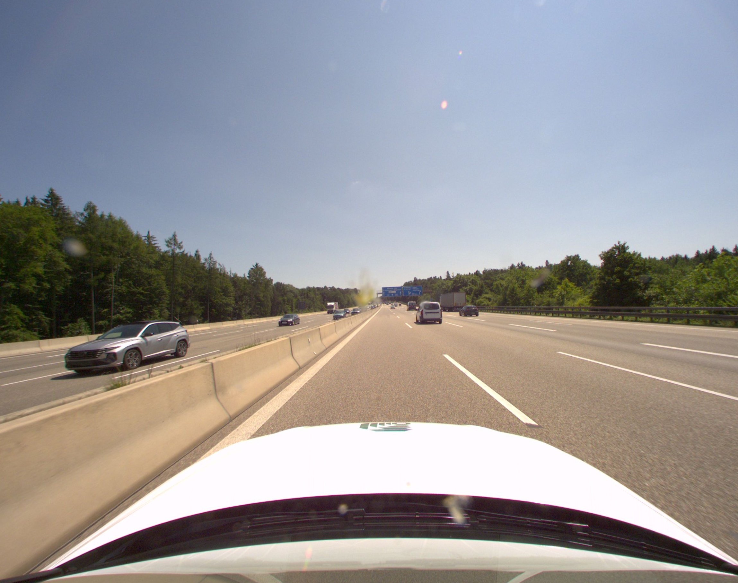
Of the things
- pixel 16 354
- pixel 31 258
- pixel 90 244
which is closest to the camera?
pixel 16 354

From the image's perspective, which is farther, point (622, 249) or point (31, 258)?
point (31, 258)

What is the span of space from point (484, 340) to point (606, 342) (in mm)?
4369

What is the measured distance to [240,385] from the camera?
4.94 meters

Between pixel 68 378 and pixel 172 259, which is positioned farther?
pixel 172 259

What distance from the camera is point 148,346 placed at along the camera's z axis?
12153 mm

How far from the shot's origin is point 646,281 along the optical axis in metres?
30.1

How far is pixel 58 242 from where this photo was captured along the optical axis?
53.5 meters

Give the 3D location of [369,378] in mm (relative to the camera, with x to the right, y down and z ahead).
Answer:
(26, 1856, 6663)

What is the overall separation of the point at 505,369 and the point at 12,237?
2546 inches

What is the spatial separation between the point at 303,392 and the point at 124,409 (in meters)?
3.04

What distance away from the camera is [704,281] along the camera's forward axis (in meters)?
24.6

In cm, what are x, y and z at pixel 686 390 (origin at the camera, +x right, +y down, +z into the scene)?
(535, 164, 496)

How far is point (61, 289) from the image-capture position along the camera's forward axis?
170ft

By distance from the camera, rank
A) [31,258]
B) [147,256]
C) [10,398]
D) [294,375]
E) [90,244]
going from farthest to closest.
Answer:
[147,256] → [90,244] → [31,258] → [10,398] → [294,375]

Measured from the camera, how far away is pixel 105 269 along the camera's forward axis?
64860 millimetres

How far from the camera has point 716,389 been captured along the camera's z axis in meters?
4.93

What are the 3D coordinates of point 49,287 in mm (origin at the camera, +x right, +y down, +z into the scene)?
(-50447, -498, 51439)

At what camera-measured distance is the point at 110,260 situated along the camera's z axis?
57.5 m

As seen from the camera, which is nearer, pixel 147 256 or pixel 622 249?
pixel 622 249

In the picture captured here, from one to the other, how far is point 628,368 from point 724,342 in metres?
7.49

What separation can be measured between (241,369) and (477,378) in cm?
446

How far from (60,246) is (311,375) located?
7454cm
